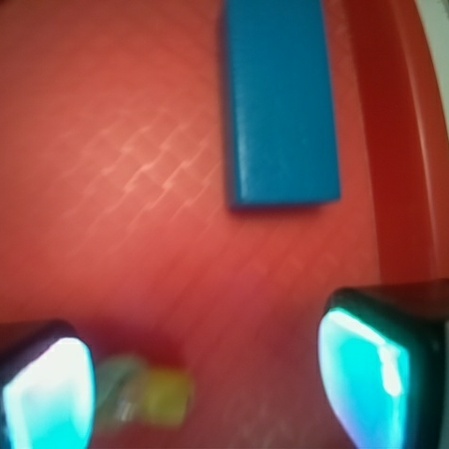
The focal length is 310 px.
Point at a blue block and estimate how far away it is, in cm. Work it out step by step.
Location: (280, 98)
Opposite edges: (225, 105), (332, 99)
Size in the image = √((332 - 225)² + (105 - 99)²) = 107 px
Real size ≈ 3.2 cm
Distance from the camera = focal length · real size / size in the image = 310 · 3.2 / 107 = 9.3 cm
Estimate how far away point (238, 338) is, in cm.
10.0
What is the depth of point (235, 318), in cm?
10.0
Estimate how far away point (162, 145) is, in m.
0.099
